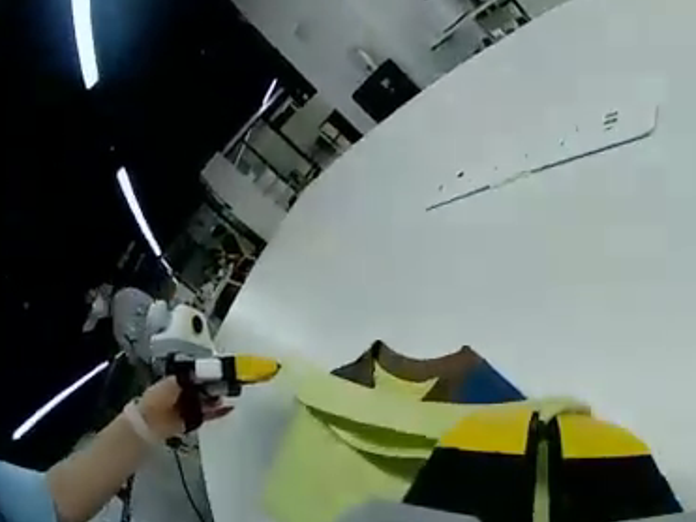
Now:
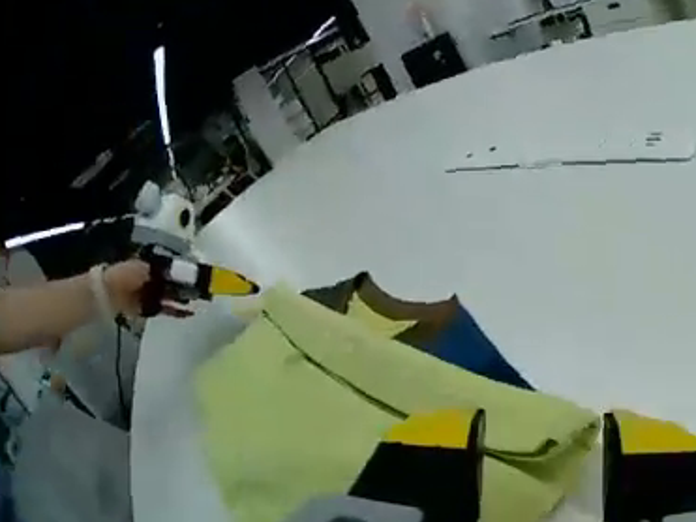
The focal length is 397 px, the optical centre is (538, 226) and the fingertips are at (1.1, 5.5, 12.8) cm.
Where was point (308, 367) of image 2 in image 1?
[358, 445]
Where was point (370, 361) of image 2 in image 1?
[410, 426]
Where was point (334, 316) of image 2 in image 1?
[365, 390]
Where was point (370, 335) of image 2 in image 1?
[402, 401]
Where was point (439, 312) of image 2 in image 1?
[457, 365]
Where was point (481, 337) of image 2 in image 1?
[502, 381]
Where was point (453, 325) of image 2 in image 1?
[473, 376]
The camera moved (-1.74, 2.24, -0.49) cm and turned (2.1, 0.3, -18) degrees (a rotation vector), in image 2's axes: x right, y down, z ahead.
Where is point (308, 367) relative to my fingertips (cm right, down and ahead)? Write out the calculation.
Same point in image 1: (358, 445)
Lens distortion: too large to triangulate
Depth ≈ 23.9 cm
Right of the camera ≈ -16.6 cm
Down from the camera ≈ 10.2 cm
From the fingertips = (right, down, depth) - fingertips = (-16.6, 10.2, 23.9) - (1.1, 5.5, 12.8) = (-17.7, 4.7, 11.1) cm
Between the fingers? no
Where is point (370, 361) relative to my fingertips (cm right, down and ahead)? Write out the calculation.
Same point in image 1: (410, 426)
Lens distortion: too large to triangulate
Depth ≈ 21.0 cm
Right of the camera ≈ -9.9 cm
Down from the camera ≈ 8.0 cm
From the fingertips = (right, down, depth) - fingertips = (-9.9, 8.0, 21.0) - (1.1, 5.5, 12.8) = (-11.0, 2.5, 8.2) cm
Between the fingers? no
